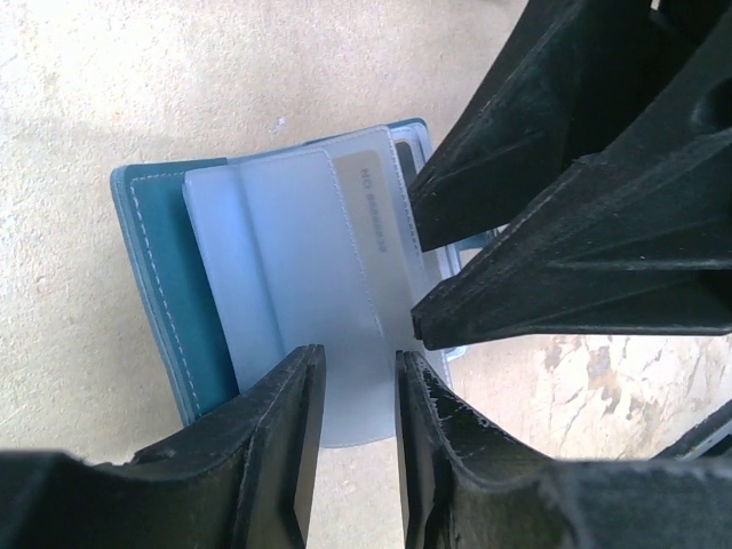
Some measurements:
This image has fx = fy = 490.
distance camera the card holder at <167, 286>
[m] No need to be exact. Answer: 0.13 m.
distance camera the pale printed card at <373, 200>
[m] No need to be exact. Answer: 0.14 m.
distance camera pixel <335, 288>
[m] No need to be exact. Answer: 0.15 m.
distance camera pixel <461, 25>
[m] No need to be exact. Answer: 0.23 m.
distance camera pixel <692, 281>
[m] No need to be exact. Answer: 0.12 m.
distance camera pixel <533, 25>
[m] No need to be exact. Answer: 0.12 m.
